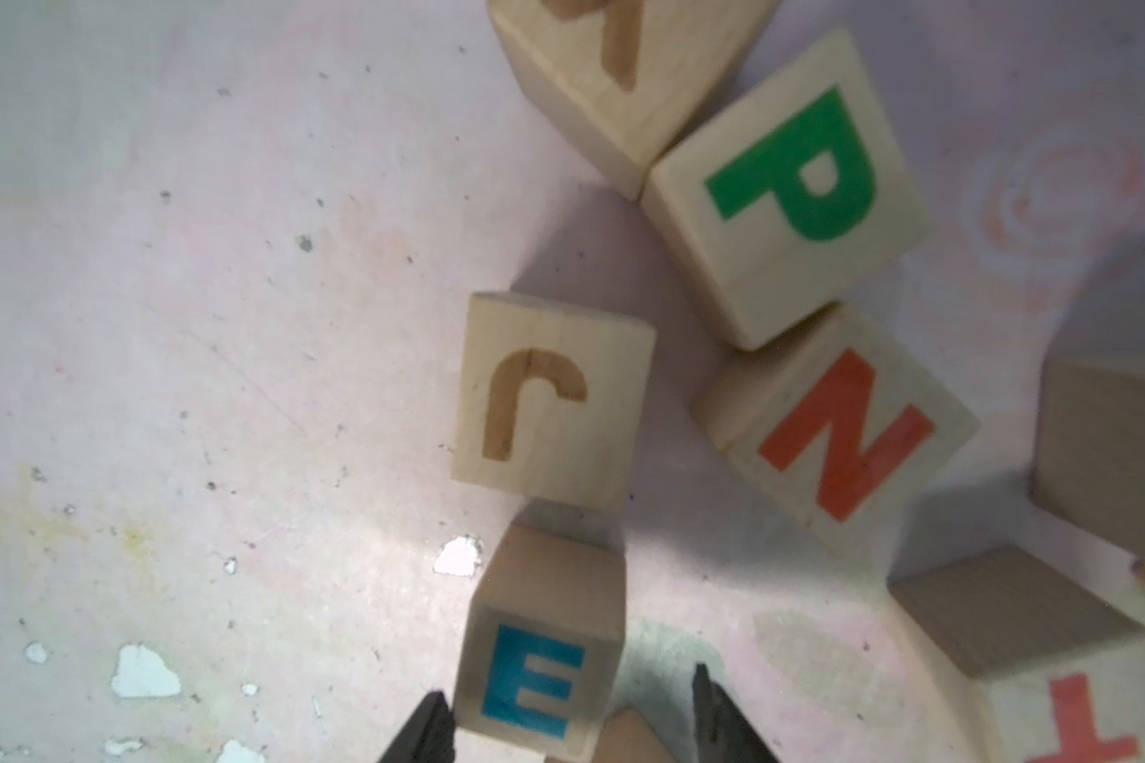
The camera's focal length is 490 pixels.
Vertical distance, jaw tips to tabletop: 2.7 centimetres.
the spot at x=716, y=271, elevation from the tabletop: 2.9 centimetres.
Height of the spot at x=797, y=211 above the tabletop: 2.9 centimetres.
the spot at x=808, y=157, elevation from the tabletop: 2.9 centimetres.
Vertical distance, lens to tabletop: 10.6 centimetres.
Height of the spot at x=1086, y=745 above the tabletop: 2.8 centimetres.
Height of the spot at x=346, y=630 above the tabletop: 0.0 centimetres.
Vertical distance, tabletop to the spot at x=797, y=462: 2.8 centimetres.
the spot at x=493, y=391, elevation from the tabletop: 2.9 centimetres.
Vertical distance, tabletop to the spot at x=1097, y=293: 0.0 centimetres.
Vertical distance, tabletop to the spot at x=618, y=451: 2.9 centimetres.
